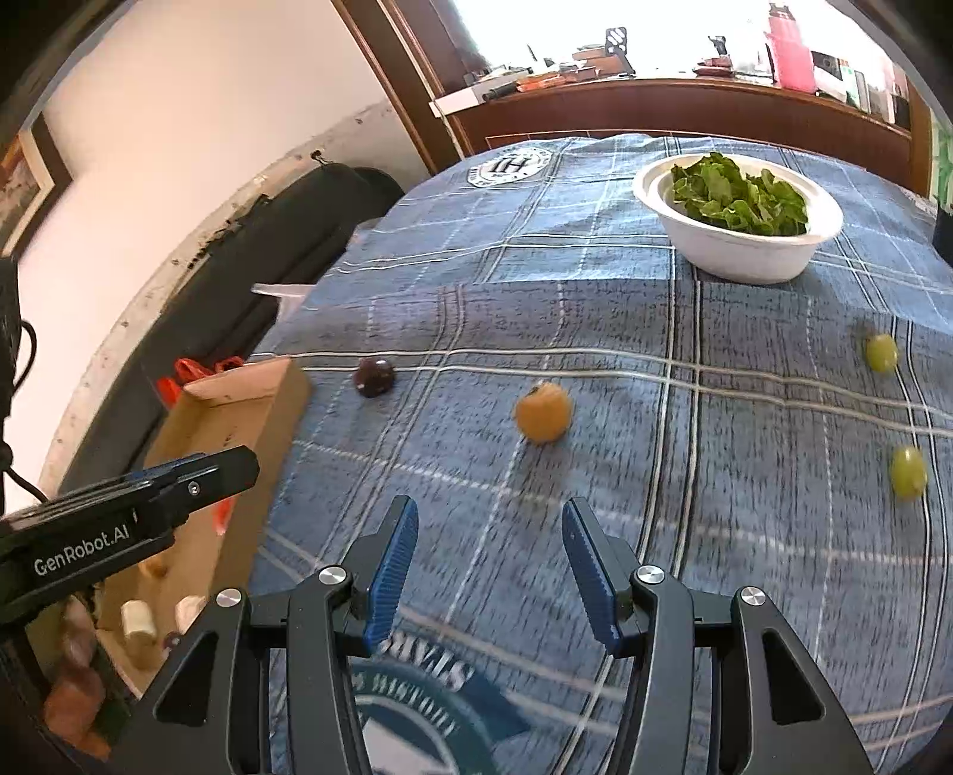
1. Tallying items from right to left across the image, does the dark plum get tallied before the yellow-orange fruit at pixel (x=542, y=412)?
no
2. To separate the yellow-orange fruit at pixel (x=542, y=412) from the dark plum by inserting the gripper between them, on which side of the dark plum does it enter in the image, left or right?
right
